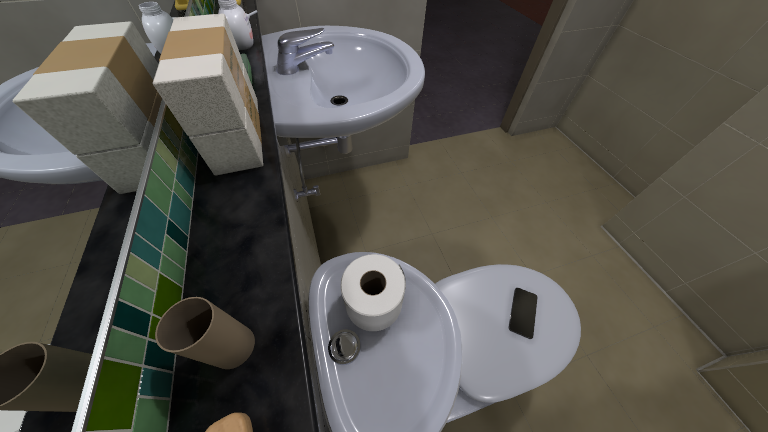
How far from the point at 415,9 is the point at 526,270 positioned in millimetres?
1217

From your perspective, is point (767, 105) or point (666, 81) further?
point (666, 81)

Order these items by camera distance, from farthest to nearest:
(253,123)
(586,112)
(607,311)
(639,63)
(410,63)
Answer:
1. (586,112)
2. (639,63)
3. (607,311)
4. (410,63)
5. (253,123)

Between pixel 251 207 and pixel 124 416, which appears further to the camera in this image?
pixel 251 207

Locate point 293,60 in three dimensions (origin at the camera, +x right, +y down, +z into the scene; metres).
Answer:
(-0.279, -0.479, 0.840)

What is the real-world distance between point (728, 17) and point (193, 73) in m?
2.138

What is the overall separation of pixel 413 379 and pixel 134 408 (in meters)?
0.360

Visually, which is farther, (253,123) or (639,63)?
(639,63)

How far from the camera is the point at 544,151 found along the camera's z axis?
6.699 ft

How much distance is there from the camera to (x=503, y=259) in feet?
4.915

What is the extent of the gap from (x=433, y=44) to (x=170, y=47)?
3334mm

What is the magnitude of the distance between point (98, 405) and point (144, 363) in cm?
5.3

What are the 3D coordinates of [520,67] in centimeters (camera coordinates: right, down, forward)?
(141.2, -153.6, 282.2)

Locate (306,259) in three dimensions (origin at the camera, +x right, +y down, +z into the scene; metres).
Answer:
(-0.243, 0.136, 0.855)

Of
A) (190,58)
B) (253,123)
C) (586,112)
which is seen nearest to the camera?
(190,58)

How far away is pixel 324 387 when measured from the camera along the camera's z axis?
438mm

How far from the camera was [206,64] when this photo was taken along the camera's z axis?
359 mm

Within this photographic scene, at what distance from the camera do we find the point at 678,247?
4.265 ft

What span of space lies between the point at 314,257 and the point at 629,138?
6.745ft

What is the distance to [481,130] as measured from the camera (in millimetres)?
2179

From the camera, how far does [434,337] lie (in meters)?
0.493

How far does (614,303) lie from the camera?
136.4 cm

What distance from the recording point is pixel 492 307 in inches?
34.82
